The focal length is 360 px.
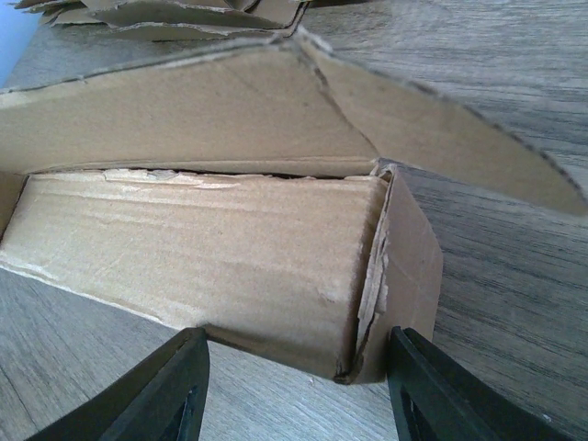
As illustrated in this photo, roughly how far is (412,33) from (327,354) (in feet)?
0.650

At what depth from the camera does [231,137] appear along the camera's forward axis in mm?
97

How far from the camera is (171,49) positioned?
1.083 ft

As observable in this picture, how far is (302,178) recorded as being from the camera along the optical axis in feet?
0.339

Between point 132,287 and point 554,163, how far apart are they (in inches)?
6.65

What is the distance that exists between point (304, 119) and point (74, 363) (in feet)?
0.847

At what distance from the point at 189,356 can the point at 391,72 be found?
18.8cm

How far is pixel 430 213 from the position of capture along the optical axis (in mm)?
168

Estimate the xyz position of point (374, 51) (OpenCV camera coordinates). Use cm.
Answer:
(5.0, -10.2, 21.6)

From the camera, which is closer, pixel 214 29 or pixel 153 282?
pixel 153 282

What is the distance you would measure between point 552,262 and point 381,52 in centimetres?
14.7

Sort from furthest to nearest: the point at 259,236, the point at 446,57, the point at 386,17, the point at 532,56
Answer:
the point at 386,17 > the point at 446,57 > the point at 532,56 > the point at 259,236

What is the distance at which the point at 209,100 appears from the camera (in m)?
0.083

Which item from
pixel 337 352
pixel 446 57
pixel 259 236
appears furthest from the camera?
pixel 446 57

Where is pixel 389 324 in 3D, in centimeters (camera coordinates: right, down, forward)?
(2.5, 2.7, 9.1)

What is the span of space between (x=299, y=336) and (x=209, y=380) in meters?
0.131

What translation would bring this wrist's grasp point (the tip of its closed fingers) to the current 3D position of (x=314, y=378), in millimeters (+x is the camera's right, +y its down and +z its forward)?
(9, 40, 71)

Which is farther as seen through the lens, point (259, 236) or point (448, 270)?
point (448, 270)

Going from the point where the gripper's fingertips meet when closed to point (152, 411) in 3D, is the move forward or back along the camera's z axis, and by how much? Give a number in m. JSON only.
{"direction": "back", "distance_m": 0.034}

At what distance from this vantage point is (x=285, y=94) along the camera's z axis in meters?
0.074

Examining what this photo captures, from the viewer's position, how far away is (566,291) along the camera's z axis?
0.134 m

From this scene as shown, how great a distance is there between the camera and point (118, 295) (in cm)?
11.8

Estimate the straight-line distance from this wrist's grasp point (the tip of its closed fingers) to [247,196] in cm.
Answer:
4.6

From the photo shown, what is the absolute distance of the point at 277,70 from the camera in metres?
0.068

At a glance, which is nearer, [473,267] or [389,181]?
[389,181]

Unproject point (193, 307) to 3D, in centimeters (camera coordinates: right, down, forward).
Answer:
(-2.8, 2.5, 10.1)

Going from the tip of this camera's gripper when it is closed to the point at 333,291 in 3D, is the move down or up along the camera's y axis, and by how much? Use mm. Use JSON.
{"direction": "up", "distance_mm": 18}
